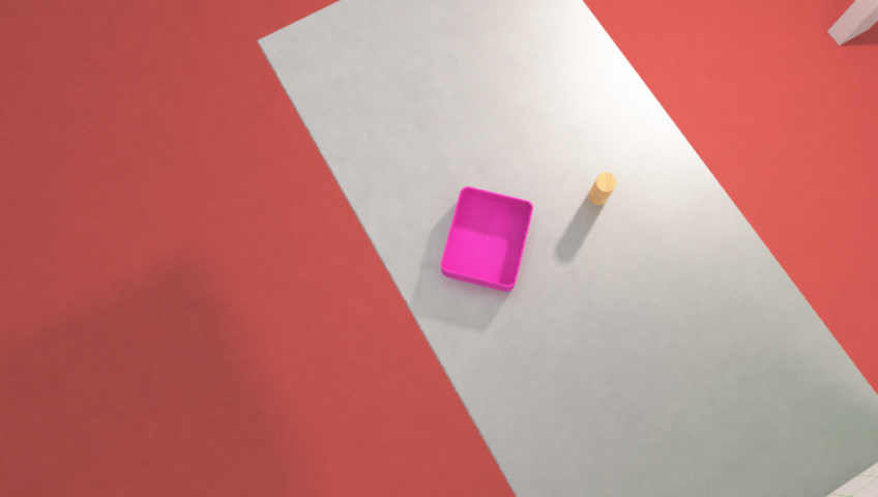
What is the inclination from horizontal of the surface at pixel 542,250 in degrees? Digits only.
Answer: 0
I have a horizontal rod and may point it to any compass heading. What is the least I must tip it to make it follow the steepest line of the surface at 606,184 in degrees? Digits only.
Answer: 2
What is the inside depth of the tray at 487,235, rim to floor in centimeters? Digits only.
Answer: 3.2
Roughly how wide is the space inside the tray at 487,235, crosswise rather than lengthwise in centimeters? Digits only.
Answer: 11.3
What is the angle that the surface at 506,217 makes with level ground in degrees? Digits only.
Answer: 0
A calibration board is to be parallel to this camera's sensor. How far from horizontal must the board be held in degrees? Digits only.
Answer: 17
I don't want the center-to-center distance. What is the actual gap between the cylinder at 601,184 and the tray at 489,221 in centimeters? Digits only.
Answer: 9.9
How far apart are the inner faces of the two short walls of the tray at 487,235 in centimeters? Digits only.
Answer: 13.8
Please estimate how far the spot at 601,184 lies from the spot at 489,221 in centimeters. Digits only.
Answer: 18.3
